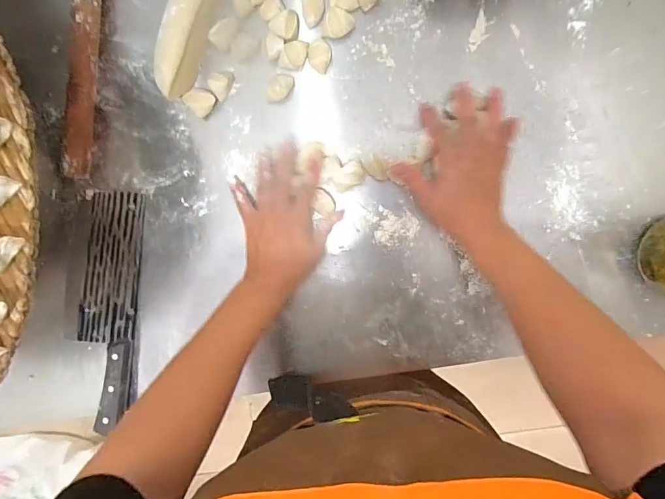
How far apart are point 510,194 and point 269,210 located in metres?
0.28

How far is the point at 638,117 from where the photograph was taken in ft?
1.37

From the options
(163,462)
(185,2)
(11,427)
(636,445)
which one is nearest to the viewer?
(636,445)

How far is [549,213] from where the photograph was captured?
43.7 centimetres

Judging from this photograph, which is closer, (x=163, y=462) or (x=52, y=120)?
(x=163, y=462)

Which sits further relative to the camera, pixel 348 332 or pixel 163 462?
pixel 348 332

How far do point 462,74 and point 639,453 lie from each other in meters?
0.38

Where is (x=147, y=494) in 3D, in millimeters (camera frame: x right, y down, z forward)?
(-133, 175, 290)

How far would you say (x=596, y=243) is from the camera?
45.2 centimetres

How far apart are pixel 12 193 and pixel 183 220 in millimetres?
186

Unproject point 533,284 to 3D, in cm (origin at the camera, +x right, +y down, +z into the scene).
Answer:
(18.2, 3.1, 34.7)

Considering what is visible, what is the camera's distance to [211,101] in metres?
0.45

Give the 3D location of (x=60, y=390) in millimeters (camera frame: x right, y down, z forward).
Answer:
(-964, 494, 1415)

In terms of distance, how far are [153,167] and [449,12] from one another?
15.77 inches

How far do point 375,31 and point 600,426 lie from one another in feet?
1.41

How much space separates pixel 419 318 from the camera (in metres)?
0.47

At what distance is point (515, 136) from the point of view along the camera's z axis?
0.43 meters

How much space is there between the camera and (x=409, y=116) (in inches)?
17.35

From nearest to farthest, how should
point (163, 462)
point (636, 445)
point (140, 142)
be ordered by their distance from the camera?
point (636, 445), point (163, 462), point (140, 142)

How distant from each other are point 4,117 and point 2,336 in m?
0.18

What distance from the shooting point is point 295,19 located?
1.379 ft

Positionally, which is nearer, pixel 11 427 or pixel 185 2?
pixel 185 2

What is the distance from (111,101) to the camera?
46.8cm
